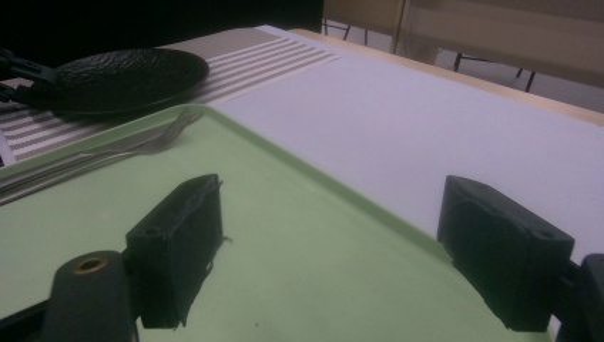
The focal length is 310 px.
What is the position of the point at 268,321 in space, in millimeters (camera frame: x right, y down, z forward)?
(-19, 86, 178)

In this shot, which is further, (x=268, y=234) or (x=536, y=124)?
(x=536, y=124)

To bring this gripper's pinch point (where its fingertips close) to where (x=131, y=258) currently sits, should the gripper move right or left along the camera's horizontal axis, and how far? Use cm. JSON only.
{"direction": "left", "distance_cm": 4.5}

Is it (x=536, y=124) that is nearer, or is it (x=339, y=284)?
(x=339, y=284)

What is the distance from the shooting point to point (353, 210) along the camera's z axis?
0.798ft

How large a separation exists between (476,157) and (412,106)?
0.362 ft

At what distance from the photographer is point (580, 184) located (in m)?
0.279

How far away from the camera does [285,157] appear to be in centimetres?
28.9

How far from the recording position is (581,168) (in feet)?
0.971

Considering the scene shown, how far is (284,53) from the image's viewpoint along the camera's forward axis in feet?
1.718

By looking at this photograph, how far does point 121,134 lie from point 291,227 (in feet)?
0.689

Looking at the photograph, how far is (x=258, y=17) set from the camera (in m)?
0.839

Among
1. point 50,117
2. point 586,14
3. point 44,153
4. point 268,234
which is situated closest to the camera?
point 268,234

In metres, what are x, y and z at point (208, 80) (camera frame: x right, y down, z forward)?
(-0.129, -0.129, 0.434)

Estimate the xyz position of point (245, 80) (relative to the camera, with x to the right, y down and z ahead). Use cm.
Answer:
(-7.8, -13.0, 43.8)

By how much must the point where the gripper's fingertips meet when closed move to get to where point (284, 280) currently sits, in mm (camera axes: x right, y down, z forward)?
(-20, 61, 85)

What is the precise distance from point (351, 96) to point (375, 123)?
7.0 cm

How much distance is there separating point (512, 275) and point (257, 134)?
0.270 metres

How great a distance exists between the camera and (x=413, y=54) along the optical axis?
167.9 cm

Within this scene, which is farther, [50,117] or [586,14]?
[586,14]

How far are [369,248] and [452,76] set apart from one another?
383 mm

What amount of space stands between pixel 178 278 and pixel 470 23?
1734 millimetres

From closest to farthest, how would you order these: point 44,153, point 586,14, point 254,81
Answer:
point 44,153, point 254,81, point 586,14

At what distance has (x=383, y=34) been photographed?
1.867 m

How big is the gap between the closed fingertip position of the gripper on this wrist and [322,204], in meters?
0.138

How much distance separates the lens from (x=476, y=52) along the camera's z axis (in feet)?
4.809

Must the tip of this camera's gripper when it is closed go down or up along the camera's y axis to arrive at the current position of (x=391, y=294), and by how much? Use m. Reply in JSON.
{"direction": "down", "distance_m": 0.068}
